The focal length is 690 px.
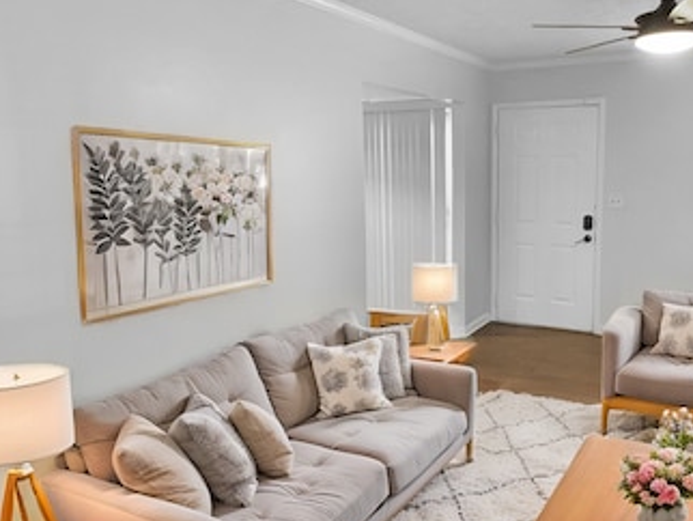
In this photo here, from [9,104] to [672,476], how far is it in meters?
2.60

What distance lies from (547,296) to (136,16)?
4759mm

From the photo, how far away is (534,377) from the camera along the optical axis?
203 inches

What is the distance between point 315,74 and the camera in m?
4.07

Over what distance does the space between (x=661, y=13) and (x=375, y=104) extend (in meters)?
3.17

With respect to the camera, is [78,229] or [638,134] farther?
[638,134]

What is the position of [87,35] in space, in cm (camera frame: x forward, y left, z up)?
(282, 97, 86)

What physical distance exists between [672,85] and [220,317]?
4.47 metres

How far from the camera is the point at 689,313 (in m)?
4.11

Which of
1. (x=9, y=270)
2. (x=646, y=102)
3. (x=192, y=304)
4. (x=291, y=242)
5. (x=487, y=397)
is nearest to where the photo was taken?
(x=9, y=270)

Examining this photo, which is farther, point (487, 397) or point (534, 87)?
point (534, 87)

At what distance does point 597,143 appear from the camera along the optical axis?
6.12 m

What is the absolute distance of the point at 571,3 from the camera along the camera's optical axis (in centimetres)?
402

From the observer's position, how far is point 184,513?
2.21 m

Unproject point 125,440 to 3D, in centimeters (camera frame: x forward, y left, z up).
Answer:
(251, 74, -62)

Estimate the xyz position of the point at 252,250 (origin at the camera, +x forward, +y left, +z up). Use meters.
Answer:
(3.63, 0.46, 0.05)

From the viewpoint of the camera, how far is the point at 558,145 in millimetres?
6341

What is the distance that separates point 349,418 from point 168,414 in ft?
2.95

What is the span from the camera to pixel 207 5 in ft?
11.0

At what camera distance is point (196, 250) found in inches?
130

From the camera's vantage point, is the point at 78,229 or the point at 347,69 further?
the point at 347,69

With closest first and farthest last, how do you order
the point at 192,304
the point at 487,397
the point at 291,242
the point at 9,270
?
the point at 9,270 < the point at 192,304 < the point at 291,242 < the point at 487,397

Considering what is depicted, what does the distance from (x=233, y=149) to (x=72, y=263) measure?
990 millimetres
